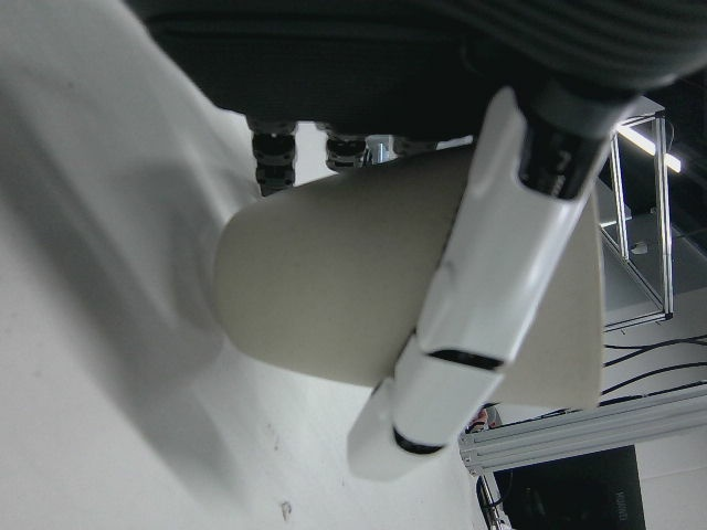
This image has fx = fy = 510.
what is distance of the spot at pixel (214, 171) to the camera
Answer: approximately 0.207 metres
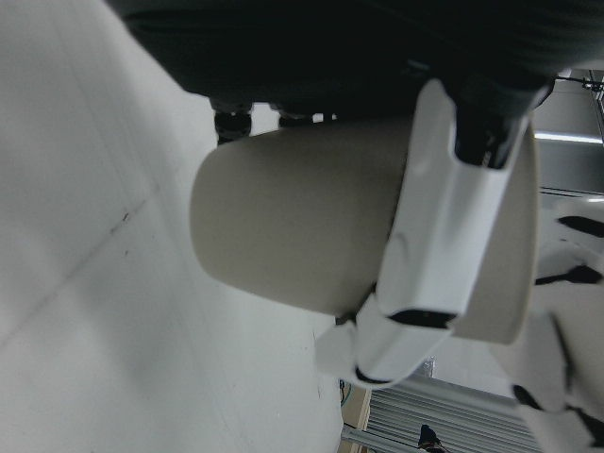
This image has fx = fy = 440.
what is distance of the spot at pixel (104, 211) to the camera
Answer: approximately 0.281 metres
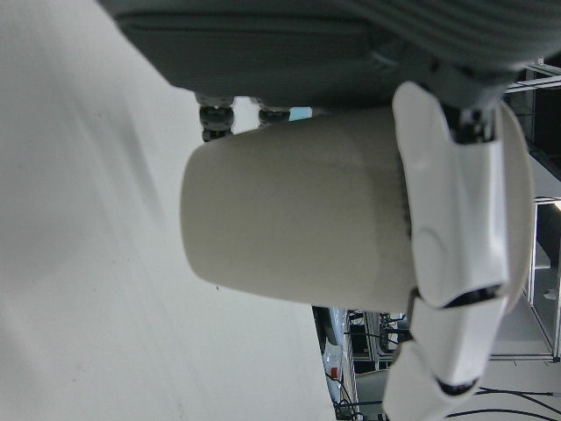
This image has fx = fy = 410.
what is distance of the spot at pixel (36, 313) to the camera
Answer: approximately 0.205 metres
